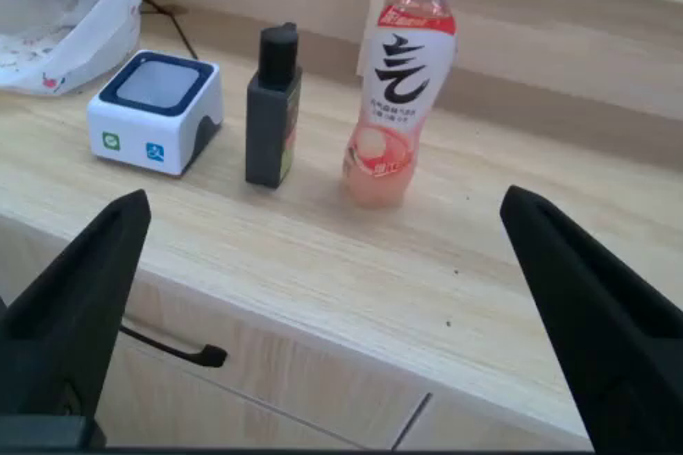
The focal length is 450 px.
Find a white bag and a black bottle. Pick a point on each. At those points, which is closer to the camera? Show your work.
White bag: pixel (24, 32), depth ≈ 63.0 cm
Black bottle: pixel (274, 89), depth ≈ 38.0 cm
Compare the depths: 38.0 < 63.0
Closer to the camera: black bottle
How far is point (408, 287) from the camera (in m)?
0.37
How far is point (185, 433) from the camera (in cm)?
67.0
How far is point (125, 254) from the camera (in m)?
0.11
